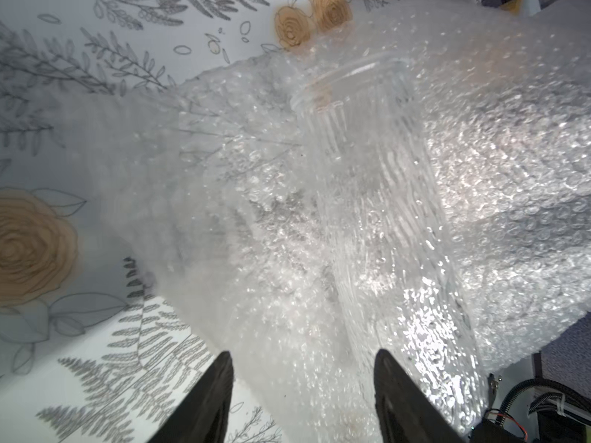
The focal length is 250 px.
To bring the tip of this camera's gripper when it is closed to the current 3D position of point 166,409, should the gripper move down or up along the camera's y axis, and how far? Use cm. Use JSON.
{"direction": "down", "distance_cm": 3.9}

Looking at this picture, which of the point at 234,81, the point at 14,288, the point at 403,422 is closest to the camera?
the point at 403,422

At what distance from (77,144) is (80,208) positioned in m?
0.025

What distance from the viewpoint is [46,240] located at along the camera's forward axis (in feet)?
0.324

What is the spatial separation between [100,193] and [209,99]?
2.59 inches

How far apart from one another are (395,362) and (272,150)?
119 millimetres

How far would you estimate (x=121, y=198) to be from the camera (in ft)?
0.366

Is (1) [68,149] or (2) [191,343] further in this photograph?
(2) [191,343]

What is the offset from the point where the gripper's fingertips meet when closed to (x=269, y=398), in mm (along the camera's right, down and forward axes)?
(-18, 55, 63)

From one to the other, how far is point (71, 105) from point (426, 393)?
0.233 m

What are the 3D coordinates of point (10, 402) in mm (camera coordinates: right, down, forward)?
(-107, 64, 96)

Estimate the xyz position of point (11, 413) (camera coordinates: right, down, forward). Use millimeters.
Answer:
(-107, 68, 96)

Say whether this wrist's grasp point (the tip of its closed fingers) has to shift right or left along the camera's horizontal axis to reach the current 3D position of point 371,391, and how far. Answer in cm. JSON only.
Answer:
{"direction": "right", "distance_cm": 4.9}

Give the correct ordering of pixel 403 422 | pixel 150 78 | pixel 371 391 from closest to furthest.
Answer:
pixel 403 422 < pixel 150 78 < pixel 371 391

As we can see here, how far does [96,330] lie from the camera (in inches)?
4.29

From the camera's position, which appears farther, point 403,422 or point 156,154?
point 156,154

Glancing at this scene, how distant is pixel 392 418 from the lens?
7.9 centimetres

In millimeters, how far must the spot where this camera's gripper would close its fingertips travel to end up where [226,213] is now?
80

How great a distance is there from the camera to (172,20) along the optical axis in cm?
11.9

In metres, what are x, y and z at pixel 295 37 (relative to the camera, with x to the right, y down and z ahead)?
(0.000, -0.110, 0.158)

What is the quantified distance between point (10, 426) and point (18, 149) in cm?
9.7

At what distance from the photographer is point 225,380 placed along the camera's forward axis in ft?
0.286

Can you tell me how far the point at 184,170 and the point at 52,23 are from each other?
0.220 feet

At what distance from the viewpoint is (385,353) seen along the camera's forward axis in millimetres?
90

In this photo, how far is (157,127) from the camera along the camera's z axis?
0.118 meters

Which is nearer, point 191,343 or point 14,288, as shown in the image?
point 14,288

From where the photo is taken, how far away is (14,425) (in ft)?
0.317
